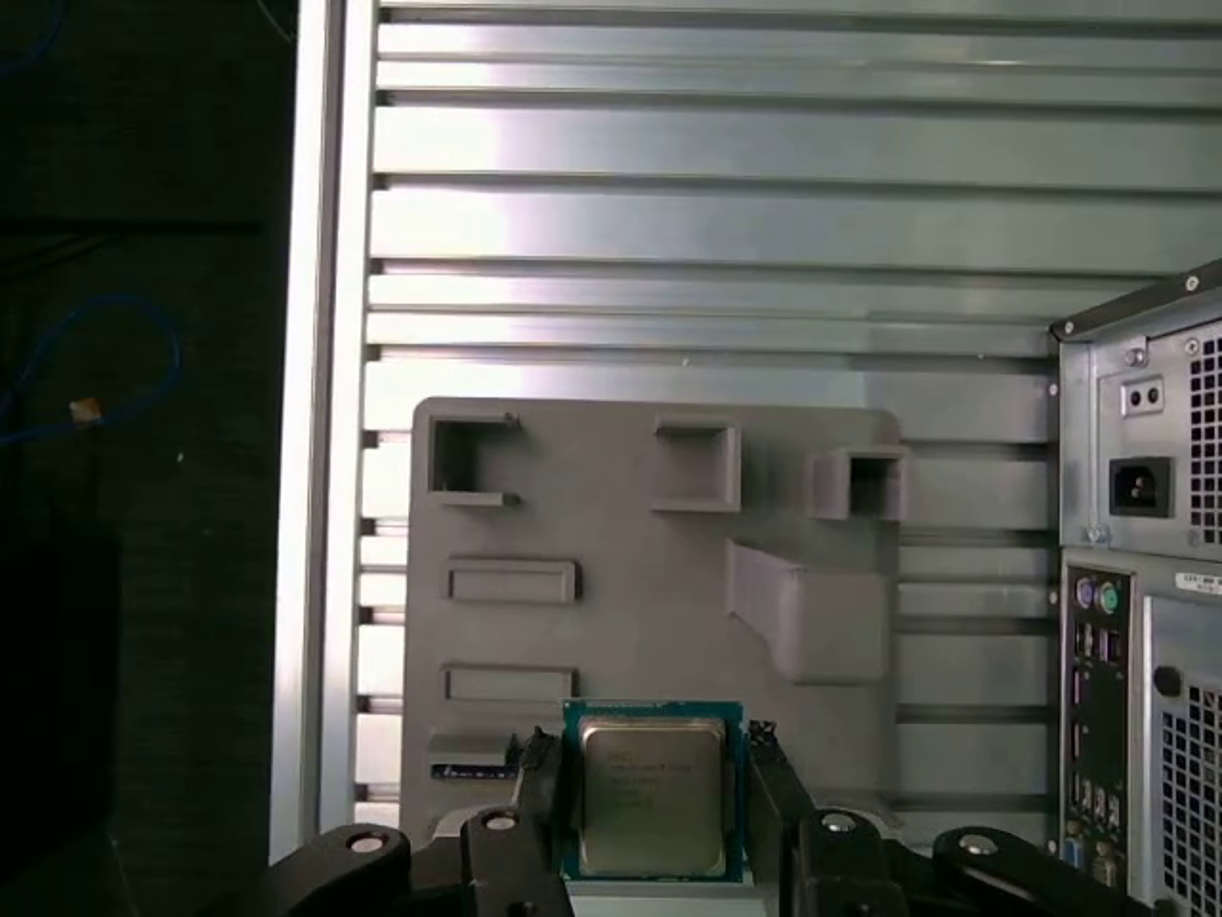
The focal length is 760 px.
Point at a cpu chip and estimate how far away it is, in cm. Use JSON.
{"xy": [655, 788], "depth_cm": 15.0}
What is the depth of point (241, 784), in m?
1.17
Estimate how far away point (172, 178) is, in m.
1.22
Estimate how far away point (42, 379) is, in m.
1.20
